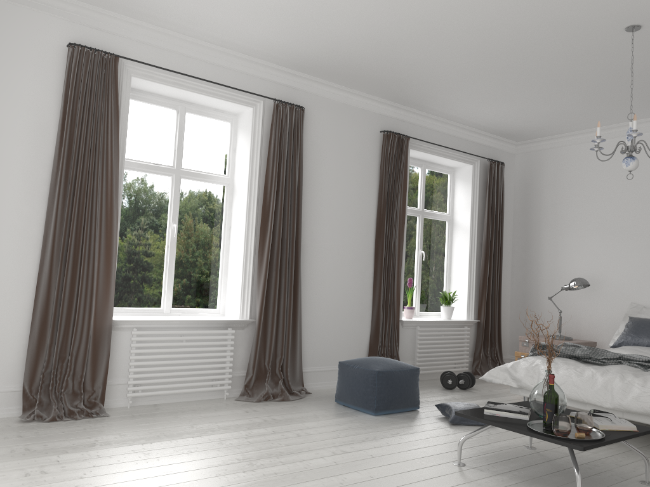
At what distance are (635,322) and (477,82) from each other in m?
2.88

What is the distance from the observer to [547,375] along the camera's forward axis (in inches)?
134

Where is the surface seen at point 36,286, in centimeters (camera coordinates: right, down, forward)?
(-205, 30, 401)

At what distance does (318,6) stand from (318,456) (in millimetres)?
3064

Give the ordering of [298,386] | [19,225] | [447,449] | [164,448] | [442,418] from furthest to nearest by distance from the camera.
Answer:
[298,386]
[442,418]
[19,225]
[447,449]
[164,448]

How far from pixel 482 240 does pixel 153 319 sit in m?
4.31

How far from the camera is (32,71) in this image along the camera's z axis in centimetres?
404

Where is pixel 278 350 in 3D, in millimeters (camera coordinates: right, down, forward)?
(-415, 964, 5073)

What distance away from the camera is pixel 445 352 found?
6.50 meters

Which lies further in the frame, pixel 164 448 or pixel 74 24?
pixel 74 24

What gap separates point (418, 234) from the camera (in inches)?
271

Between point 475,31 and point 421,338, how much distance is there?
331 cm

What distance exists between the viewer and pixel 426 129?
652 centimetres

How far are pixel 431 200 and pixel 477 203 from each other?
1.87 feet

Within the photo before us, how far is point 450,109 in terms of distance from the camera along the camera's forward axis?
6220 mm

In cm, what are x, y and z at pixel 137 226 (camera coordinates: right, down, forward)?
(-161, -15, 484)

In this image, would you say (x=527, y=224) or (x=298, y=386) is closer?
(x=298, y=386)

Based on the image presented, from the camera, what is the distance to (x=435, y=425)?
4.34m

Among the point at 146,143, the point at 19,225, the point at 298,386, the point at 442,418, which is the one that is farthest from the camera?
the point at 298,386

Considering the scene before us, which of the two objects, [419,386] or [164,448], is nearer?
[164,448]

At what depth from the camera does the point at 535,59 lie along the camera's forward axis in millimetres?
4751

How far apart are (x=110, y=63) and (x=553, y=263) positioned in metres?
5.46

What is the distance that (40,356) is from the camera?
155 inches
